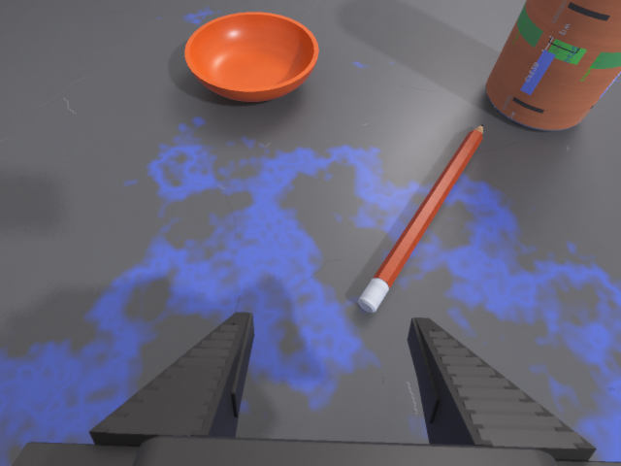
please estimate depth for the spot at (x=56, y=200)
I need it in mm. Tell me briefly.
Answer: The depth of the spot at (x=56, y=200) is 205 mm.
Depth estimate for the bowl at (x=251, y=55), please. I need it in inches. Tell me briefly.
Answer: The camera is separated from the bowl at (x=251, y=55) by 10.7 in.
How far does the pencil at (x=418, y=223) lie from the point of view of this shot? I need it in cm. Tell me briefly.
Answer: From where the picture was taken, the pencil at (x=418, y=223) is about 19.4 cm away.
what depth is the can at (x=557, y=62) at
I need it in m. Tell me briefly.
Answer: The depth of the can at (x=557, y=62) is 0.206 m.
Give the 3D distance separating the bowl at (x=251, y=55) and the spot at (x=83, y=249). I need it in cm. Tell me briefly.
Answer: Between the bowl at (x=251, y=55) and the spot at (x=83, y=249), the distance is 17.4 cm.
